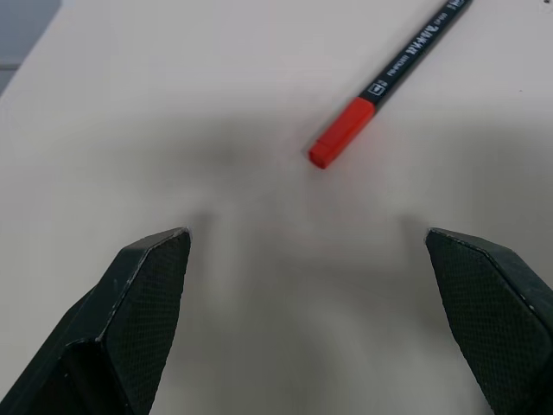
Operator: How far is the point at (x=305, y=93) from where the picture was taken in inches?
Robot: 6.6 inches
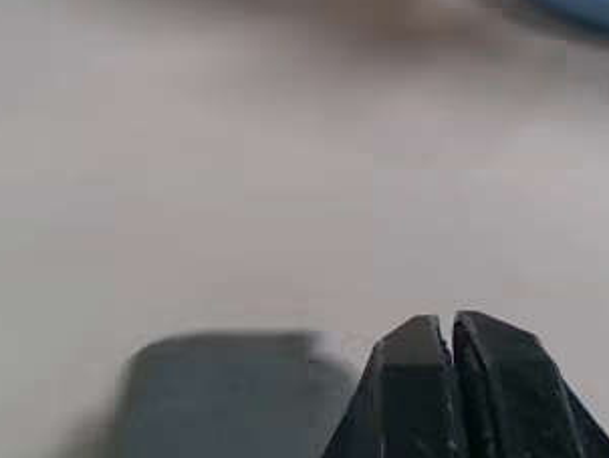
Operator: How far is the point at (x=374, y=362) from where the picture was taken in inches?
Robot: 3.3 inches
